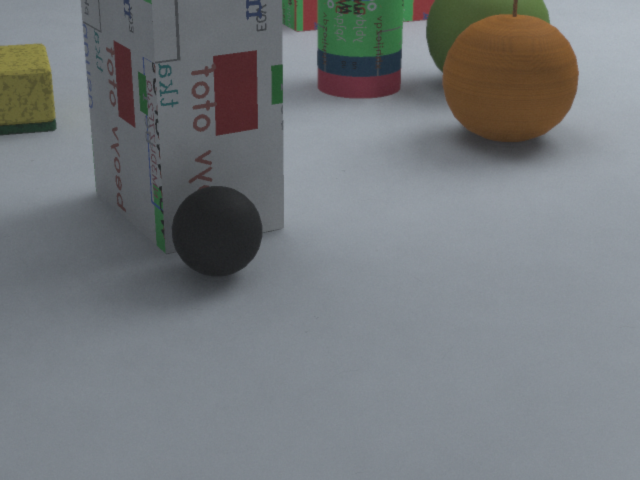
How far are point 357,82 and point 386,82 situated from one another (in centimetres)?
2.1

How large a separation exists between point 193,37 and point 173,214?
0.267 ft

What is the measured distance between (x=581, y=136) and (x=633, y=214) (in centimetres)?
12.6

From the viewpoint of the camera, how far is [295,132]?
68.5 centimetres

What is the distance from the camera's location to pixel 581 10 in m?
1.02

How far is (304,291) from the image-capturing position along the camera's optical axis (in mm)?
483

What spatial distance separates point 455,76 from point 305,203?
133 mm

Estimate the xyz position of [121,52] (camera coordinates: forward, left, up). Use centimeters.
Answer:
(51.4, 9.1, 8.6)

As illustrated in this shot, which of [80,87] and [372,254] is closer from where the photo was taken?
[372,254]

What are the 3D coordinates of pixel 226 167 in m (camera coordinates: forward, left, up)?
(0.517, 0.043, 0.033)

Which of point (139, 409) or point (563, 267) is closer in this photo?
point (139, 409)

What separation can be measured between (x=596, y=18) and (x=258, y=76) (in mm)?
562

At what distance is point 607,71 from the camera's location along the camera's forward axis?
2.693ft

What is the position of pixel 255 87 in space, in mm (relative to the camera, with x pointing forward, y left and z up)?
(510, 29, 69)

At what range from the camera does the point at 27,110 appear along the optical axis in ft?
2.21

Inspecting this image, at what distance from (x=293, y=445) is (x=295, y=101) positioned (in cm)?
40.5

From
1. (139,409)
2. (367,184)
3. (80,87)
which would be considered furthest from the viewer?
(80,87)

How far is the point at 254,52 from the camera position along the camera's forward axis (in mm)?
503

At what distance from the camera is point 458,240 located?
1.752 feet

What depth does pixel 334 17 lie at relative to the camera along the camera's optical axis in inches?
29.02

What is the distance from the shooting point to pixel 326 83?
760 mm

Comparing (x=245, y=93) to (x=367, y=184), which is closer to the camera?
(x=245, y=93)

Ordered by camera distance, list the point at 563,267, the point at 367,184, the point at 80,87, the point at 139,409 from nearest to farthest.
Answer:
the point at 139,409, the point at 563,267, the point at 367,184, the point at 80,87
